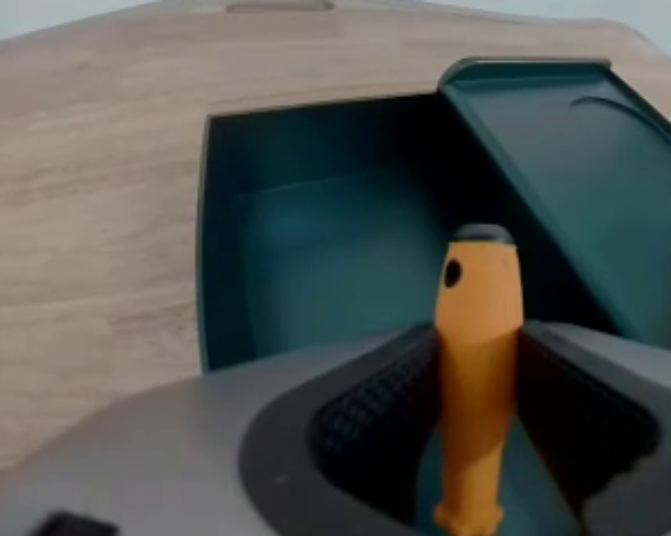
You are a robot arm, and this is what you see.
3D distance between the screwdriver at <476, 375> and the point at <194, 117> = 0.223 m
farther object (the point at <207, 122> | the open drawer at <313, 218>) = the open drawer at <313, 218>
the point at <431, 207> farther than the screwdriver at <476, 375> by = 0.073 m
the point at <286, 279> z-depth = 0.166 m
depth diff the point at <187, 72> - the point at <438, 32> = -0.045 m
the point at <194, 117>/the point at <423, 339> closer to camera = the point at <423, 339>
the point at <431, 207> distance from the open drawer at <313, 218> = 0.063 m
